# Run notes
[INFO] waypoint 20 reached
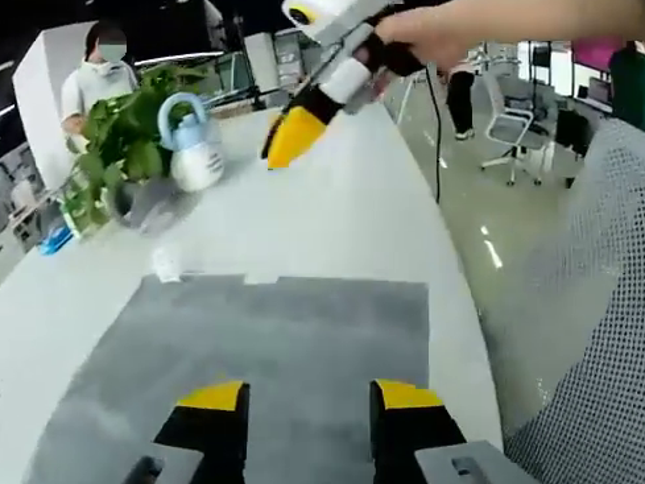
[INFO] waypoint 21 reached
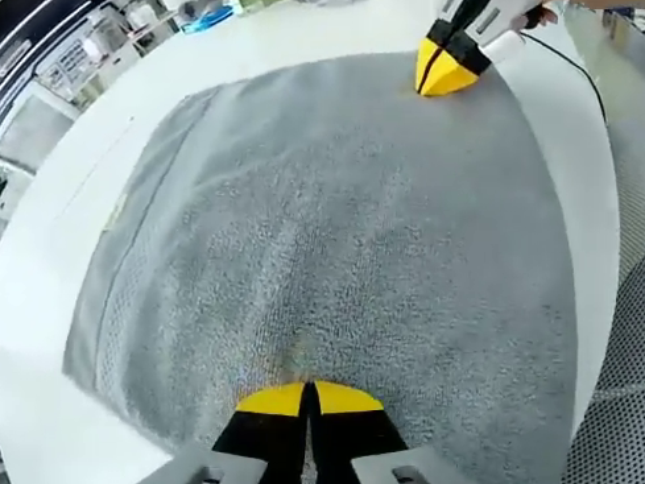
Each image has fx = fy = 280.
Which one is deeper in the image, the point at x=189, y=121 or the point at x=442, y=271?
My answer is the point at x=189, y=121.

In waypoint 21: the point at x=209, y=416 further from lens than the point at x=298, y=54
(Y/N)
N

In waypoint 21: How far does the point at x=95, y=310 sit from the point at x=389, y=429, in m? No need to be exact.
About 0.23 m, straight-line.

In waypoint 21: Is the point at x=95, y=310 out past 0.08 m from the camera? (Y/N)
Y

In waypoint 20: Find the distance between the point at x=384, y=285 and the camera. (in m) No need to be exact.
Maybe 0.25 m.

